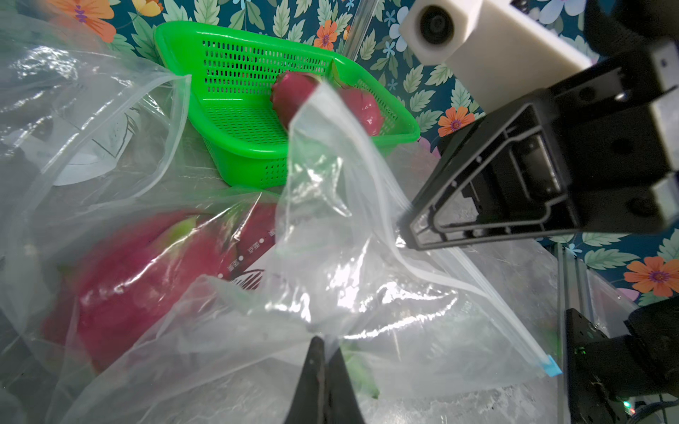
- Find the distance between point (329, 364) and the camera. Use metres. A rough figure will do. Reply in plain English.
- Point (329, 364) sits about 0.08 metres away.
- Find the distance between point (543, 270) and the camera. Use metres. A rough figure will do. Reply in plain English.
- Point (543, 270) sits about 0.50 metres away.
- Find the distance between point (58, 163) and the camera. Use metres. A rough figure will do. Reply in plain English.
- Point (58, 163) sits about 0.16 metres away.
- Find the distance between point (393, 23) and the camera. Use metres. A rough figure will do. Reply in plain English.
- Point (393, 23) sits about 0.63 metres away.
